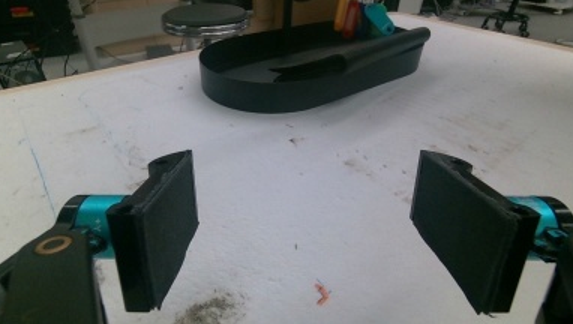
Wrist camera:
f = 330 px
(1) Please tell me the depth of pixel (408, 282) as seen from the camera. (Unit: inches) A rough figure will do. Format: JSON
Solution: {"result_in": 6}
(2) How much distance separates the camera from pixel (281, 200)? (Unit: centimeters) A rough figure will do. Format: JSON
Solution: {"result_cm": 21}
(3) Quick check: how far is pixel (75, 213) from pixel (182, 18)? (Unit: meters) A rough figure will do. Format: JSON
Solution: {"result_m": 1.17}
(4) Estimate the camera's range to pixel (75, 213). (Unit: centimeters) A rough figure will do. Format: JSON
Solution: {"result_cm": 8}
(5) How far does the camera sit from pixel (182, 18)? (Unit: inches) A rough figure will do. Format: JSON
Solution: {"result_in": 43}
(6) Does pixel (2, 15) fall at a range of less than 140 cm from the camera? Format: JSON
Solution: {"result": false}
